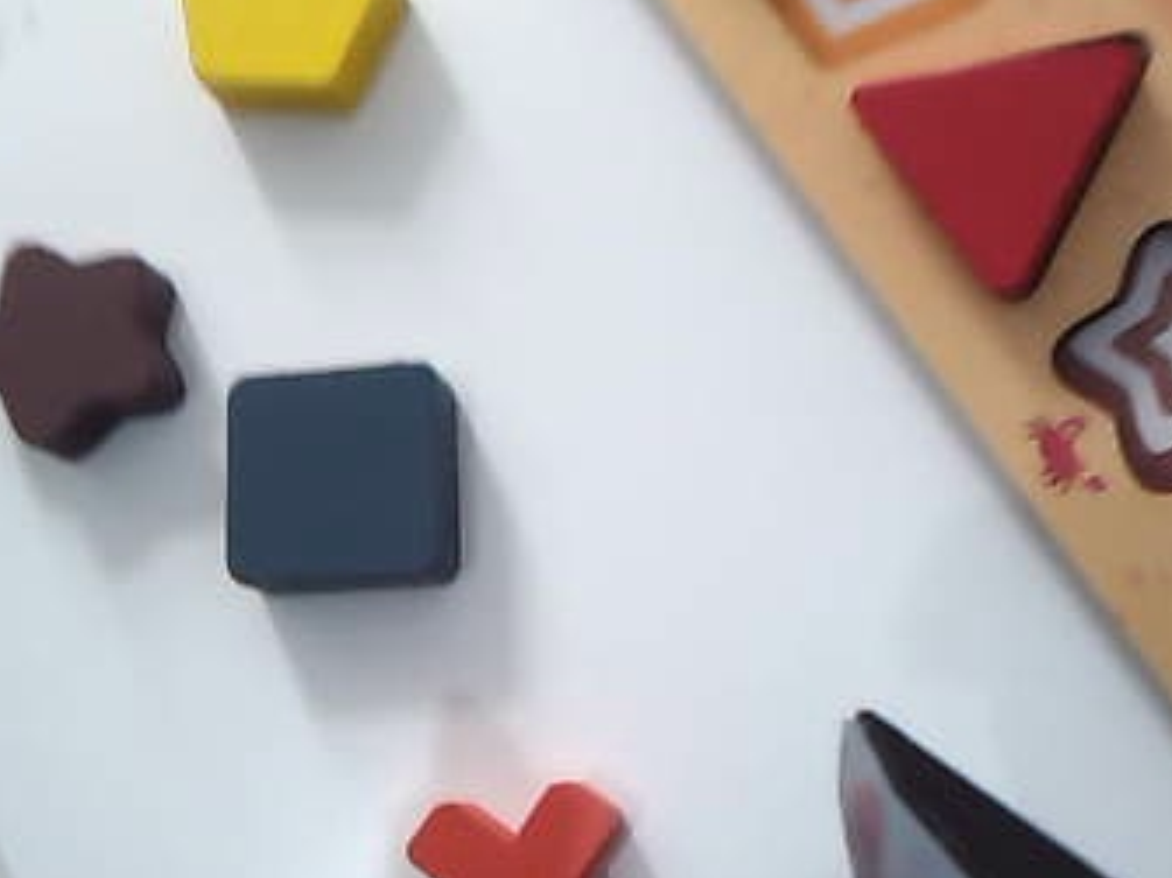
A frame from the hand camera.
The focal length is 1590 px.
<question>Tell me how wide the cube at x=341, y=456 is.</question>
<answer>It's about 3.4 centimeters across.</answer>
